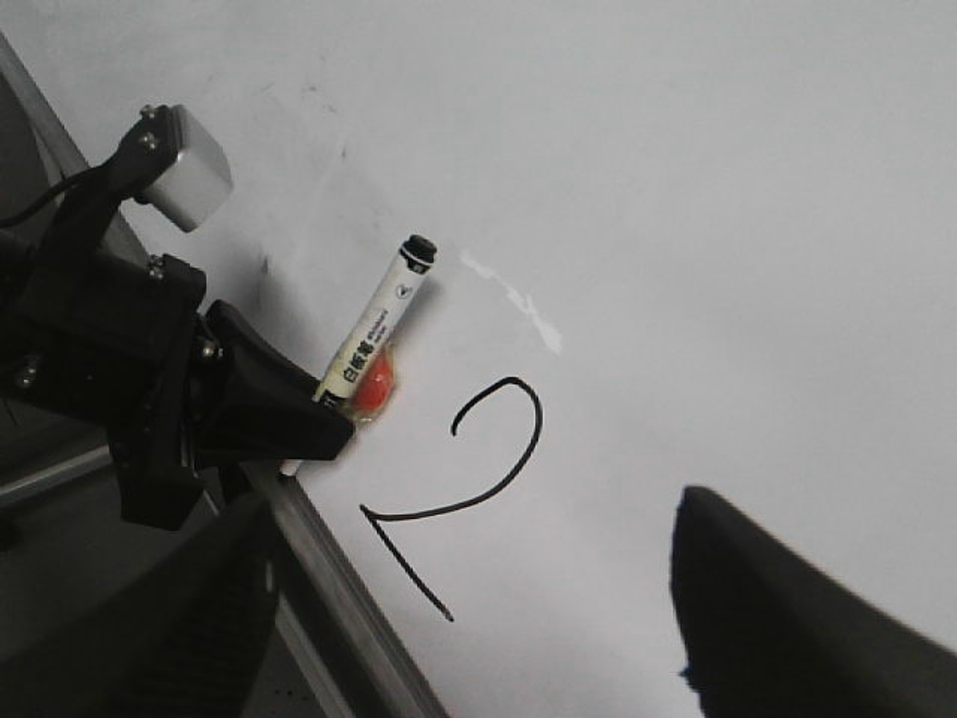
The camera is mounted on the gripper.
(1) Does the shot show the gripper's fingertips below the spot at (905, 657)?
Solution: No.
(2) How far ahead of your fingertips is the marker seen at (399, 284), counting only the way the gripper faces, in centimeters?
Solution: 20.3 centimeters ahead.
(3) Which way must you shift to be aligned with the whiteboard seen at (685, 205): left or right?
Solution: Should be right.
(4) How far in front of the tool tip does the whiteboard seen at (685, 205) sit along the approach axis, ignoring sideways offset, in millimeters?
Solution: 179 millimeters.
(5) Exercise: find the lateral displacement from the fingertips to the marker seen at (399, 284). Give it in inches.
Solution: Approximately 1.3 inches to the left.
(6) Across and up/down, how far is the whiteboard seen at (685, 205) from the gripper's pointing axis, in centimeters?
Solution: It's 7.8 centimeters to the right and 2.2 centimeters up in the gripper's frame.
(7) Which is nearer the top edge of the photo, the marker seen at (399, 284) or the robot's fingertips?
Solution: The marker seen at (399, 284) is closer to the top edge than the robot's fingertips.
